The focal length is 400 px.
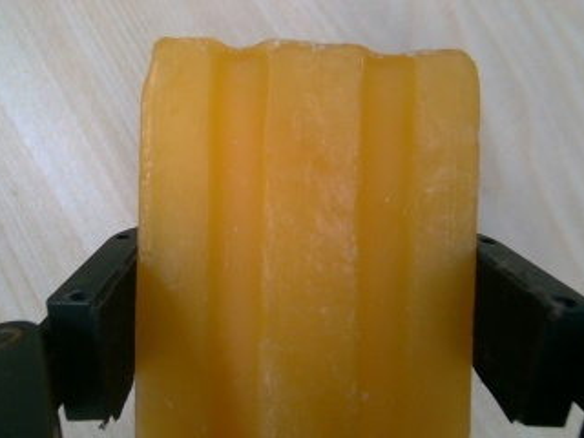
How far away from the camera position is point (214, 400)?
77mm

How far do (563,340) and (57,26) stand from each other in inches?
6.40

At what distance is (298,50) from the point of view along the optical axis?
0.254 feet

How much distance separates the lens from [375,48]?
143 mm

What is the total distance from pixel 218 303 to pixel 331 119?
0.042 meters

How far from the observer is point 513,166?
0.489ft

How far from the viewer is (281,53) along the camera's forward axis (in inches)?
3.03

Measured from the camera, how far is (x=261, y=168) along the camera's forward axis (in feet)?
0.250

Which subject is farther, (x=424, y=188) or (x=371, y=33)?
(x=371, y=33)

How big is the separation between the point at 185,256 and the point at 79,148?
0.080 meters

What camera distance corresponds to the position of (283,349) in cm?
7.7

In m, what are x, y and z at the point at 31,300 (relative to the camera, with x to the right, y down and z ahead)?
(-0.088, 0.027, 0.126)

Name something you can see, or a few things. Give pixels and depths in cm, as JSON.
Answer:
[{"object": "orange ridged block", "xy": [309, 238], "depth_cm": 7.7}]

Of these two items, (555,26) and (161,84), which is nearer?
(161,84)

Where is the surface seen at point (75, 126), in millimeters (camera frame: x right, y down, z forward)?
(-74, -32, 129)

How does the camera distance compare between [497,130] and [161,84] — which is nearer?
[161,84]

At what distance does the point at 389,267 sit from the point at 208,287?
36 mm

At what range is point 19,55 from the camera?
0.416 ft
